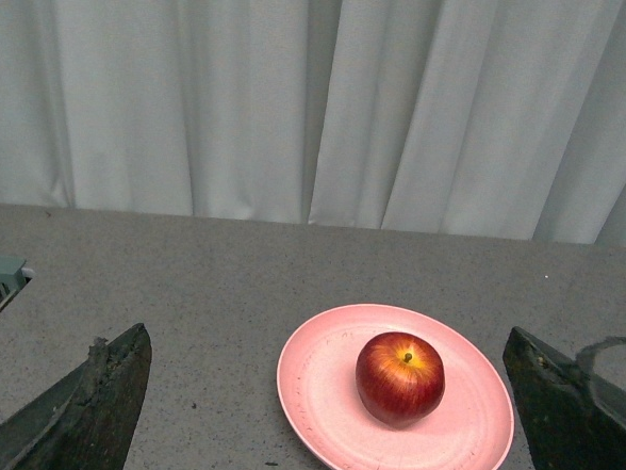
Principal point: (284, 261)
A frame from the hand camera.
Question: How is the apple positioned relative to the gripper's fingertips? Answer with x, y, z in cm, where the camera axes are x right, y down, z forward.
Answer: (9.0, 7.4, 26.8)

